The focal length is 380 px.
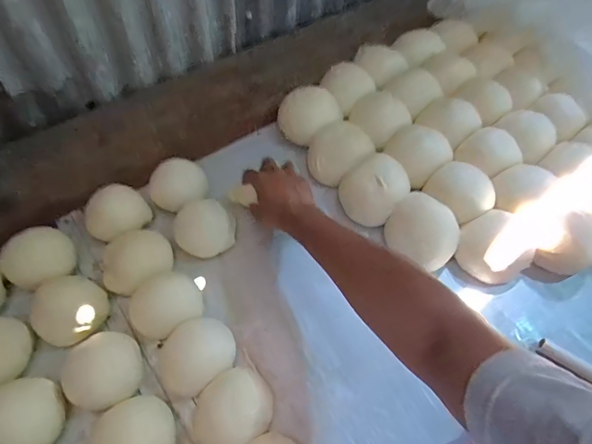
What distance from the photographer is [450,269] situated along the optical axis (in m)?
0.610

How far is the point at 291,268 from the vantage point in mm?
591

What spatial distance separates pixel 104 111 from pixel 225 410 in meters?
0.618

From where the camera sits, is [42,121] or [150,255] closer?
[150,255]

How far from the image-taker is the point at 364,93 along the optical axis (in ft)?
2.586

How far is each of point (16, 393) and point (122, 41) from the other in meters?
0.590

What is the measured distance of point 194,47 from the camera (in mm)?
792

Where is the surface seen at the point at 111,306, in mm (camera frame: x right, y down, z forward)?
(-257, 118, 535)

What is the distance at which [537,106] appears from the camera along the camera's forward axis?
77.0 cm

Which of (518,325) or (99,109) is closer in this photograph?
(518,325)

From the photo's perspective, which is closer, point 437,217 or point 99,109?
point 437,217

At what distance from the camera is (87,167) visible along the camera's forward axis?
0.696 metres

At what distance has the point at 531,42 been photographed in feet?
2.680

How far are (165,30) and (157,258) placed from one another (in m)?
0.455

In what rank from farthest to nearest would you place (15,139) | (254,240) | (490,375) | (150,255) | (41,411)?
1. (15,139)
2. (254,240)
3. (150,255)
4. (41,411)
5. (490,375)

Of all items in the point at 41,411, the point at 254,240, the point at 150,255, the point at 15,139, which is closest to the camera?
the point at 41,411

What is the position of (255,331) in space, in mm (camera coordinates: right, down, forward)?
(-58, 156, 545)

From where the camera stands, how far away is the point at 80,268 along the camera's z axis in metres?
0.567

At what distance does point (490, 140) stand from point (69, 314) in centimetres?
70.3

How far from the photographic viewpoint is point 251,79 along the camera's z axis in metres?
0.799

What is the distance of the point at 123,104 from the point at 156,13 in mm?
184

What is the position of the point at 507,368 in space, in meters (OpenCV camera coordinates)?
(0.149, 0.103, 0.269)

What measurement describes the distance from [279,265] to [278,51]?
1.706ft
